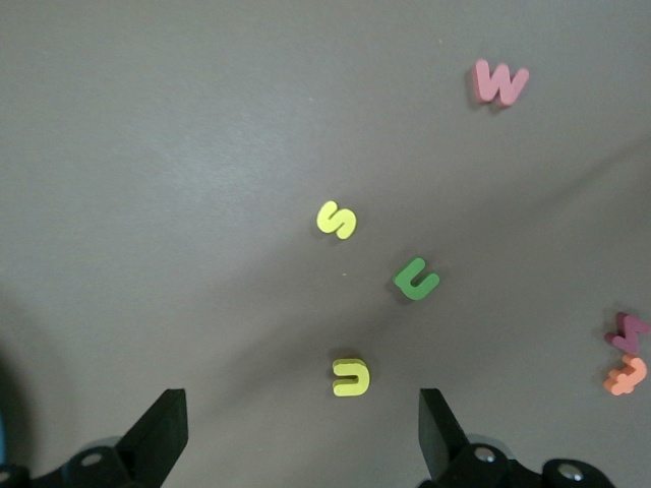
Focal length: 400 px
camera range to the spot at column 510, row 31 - 254 millimetres
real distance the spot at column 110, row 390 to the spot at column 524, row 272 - 288 millimetres
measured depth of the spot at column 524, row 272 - 271 millimetres
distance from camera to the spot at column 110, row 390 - 255 millimetres
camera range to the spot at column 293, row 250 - 256 millimetres
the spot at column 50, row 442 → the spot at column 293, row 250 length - 202 millimetres
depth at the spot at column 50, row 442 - 254 millimetres
